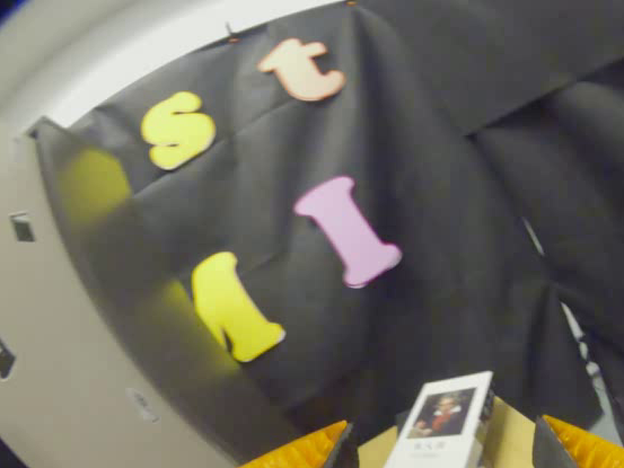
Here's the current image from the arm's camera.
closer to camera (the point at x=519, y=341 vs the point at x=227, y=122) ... the point at x=519, y=341
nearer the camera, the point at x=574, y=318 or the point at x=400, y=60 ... the point at x=574, y=318
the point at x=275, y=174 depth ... 41.1 inches
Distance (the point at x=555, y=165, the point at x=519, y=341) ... 22.8 inches
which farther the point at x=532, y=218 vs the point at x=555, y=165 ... the point at x=532, y=218
